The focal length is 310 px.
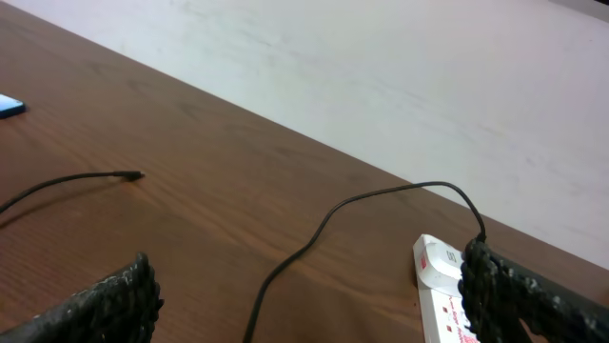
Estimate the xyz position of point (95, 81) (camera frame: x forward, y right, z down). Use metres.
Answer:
(0.523, -0.352, -0.151)

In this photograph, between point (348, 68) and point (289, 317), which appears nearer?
point (289, 317)

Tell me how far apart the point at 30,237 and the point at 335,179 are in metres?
0.389

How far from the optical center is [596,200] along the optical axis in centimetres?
54.7

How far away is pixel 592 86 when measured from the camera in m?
0.480

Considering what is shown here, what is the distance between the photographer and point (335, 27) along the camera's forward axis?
1.748 ft

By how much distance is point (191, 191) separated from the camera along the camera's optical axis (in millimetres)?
373

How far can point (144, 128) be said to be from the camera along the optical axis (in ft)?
1.487

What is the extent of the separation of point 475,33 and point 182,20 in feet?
1.718

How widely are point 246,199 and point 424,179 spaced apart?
0.378 m

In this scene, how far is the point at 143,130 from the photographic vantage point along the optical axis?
1.476 ft

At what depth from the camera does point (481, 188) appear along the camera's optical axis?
587mm

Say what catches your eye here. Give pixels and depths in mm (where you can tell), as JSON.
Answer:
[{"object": "cable", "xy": [316, 233]}, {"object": "strip", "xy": [440, 290], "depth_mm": 328}]

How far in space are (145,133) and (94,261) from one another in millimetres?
231

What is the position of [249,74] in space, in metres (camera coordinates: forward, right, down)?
(0.605, -0.102, -0.186)

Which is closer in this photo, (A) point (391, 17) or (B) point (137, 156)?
(B) point (137, 156)

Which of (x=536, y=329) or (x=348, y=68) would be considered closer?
(x=536, y=329)

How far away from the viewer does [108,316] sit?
7.6 centimetres
